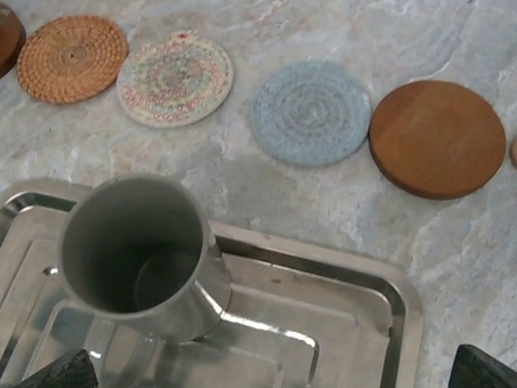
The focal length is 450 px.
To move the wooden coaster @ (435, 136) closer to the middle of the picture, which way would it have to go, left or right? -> left
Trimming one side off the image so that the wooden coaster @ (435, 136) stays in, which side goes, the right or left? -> left
